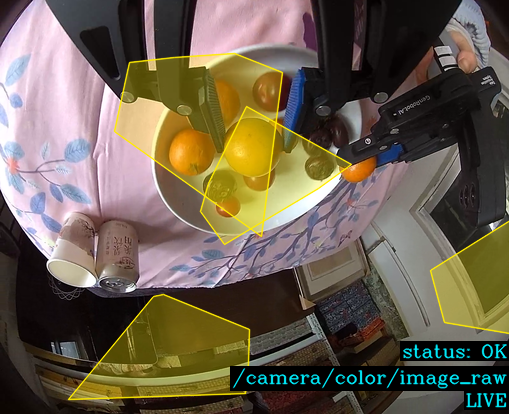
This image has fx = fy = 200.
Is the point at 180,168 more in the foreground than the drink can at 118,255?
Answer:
yes
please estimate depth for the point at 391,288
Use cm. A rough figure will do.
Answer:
108
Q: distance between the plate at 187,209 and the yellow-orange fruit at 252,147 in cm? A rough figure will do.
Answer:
16
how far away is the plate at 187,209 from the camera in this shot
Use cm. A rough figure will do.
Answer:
23
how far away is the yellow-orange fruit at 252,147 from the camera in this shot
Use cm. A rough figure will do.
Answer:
10
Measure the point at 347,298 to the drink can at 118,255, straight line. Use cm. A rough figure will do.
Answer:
150
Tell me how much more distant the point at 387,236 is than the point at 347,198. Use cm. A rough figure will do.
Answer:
78
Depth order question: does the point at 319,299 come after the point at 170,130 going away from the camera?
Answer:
yes
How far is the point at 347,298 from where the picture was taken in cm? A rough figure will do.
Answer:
120
